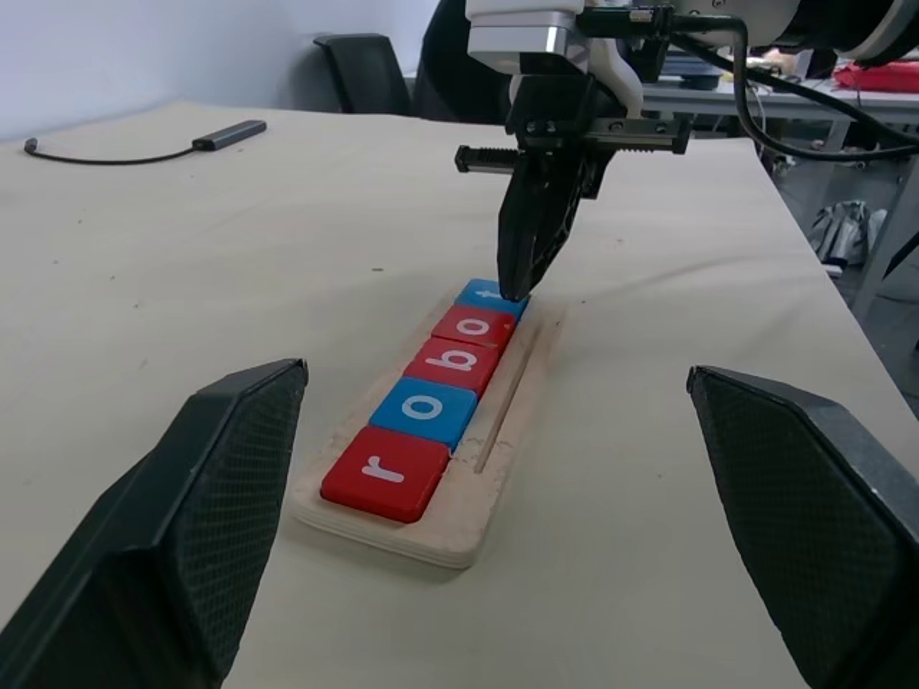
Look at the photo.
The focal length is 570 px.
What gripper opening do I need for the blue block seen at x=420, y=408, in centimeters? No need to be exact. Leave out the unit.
3

